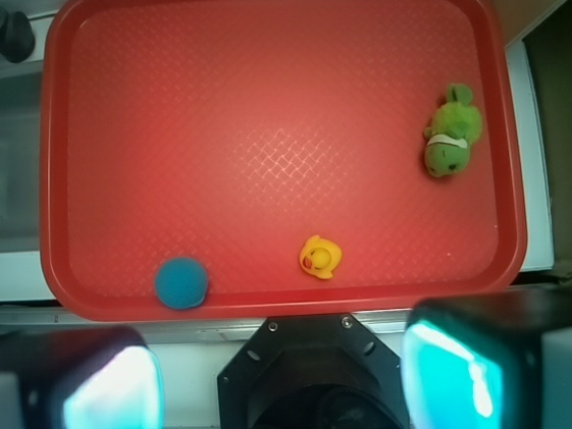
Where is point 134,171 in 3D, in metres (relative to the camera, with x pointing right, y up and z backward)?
(-0.130, 0.037, -0.285)

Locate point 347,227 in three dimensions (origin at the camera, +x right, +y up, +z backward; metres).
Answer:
(0.052, -0.011, -0.289)

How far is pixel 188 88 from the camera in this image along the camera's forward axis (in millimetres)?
295

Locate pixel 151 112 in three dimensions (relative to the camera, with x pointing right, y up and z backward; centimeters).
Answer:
(-11.7, 8.9, -29.1)

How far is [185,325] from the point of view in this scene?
275mm

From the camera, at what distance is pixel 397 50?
1.005 feet

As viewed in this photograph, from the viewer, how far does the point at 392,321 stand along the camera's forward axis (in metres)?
0.28

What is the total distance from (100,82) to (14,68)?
0.304ft

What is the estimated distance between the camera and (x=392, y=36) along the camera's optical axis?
308 millimetres

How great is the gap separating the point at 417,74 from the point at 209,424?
35.7 centimetres

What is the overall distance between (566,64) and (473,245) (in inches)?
7.07

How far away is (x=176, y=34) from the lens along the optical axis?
0.982 feet

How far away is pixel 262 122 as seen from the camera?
0.29m

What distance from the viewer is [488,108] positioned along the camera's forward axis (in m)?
0.30

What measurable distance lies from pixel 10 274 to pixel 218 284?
0.19 meters

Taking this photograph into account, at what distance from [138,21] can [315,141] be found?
0.19m

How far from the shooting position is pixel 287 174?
0.29 meters
